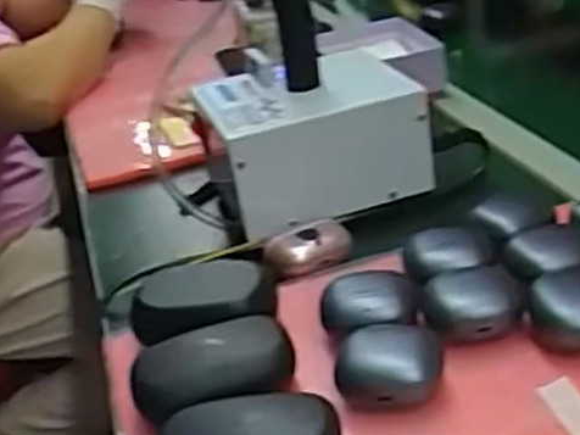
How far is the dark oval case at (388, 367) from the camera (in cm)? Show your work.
Edge pixels: (334, 367), (442, 367)
Actual size ≈ 5.8 cm
Apparent size = 442 − 334 = 108 px
Focal length ≈ 840 px
Depth = focal length × actual size ÷ apparent size = 840 × 5.8 ÷ 108 = 45.1 cm
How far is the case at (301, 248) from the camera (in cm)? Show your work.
Edge pixels: (268, 263), (349, 232)
Actual size ≈ 6.1 cm
Apparent size = √((349 − 268)² + (263 − 232)²) = 87 px
Depth = focal length × actual size ÷ apparent size = 840 × 6.1 ÷ 87 = 58.9 cm
